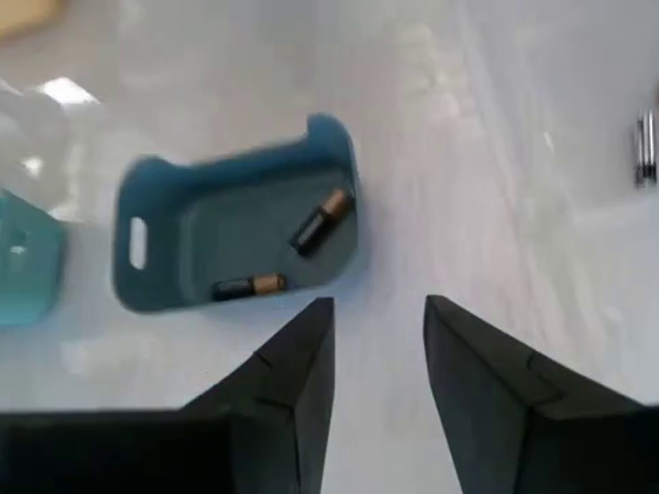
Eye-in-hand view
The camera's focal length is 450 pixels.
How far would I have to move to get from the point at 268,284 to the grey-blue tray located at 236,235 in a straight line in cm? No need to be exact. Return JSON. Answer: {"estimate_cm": 5}
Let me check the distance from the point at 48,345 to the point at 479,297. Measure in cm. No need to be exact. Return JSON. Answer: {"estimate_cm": 32}
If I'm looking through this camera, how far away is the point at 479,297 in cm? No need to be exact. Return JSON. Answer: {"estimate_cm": 26}
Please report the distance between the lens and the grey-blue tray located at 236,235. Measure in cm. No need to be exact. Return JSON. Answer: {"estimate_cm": 32}
